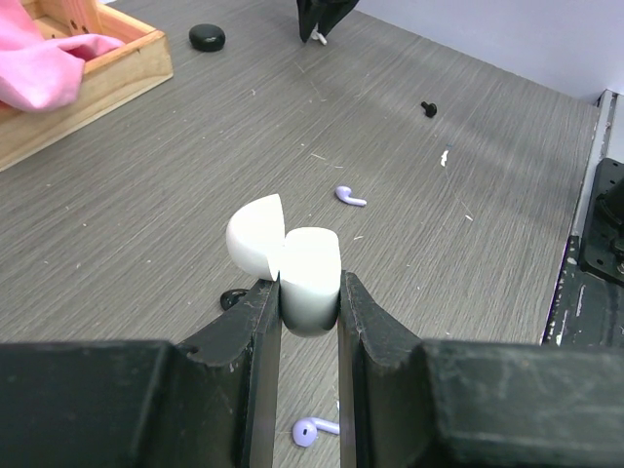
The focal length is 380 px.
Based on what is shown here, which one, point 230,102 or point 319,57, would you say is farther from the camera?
point 319,57

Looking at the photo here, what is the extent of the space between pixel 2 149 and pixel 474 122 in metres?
0.524

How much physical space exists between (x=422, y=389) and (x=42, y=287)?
1.078 ft

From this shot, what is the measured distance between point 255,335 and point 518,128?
53.7 cm

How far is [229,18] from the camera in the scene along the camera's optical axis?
0.593m

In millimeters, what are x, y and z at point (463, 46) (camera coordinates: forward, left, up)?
(655, -262, 328)

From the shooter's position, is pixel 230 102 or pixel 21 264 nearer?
pixel 21 264

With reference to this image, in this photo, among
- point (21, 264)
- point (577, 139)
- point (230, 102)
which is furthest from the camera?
point (577, 139)

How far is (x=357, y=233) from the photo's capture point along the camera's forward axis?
1.177 feet

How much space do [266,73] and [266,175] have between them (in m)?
0.195

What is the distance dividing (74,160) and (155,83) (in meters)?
0.145

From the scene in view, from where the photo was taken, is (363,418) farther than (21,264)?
No

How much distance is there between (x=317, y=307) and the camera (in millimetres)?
121

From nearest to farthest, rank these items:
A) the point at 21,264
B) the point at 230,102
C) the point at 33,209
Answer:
the point at 21,264, the point at 33,209, the point at 230,102

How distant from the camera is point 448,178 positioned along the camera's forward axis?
0.423 metres

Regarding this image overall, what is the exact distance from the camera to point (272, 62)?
52.7cm

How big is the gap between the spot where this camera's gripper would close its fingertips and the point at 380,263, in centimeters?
20.1

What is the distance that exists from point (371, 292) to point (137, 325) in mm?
184

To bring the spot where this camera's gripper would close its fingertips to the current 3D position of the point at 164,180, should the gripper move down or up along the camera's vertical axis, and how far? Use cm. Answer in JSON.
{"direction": "up", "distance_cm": 7.0}

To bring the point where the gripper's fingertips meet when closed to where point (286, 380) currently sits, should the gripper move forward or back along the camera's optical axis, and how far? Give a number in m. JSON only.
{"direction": "forward", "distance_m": 0.118}

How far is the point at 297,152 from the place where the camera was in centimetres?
41.8

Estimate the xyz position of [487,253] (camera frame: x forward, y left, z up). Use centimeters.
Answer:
(36.4, -16.8, -1.7)

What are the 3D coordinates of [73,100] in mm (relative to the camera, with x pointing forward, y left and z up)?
(353, 223, 126)

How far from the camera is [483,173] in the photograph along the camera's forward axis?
43.8 centimetres

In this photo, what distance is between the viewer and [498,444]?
3.0 cm

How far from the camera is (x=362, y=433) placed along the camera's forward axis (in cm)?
7.3

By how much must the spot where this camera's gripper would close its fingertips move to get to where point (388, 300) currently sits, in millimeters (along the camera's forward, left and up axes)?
(169, -66, -37)
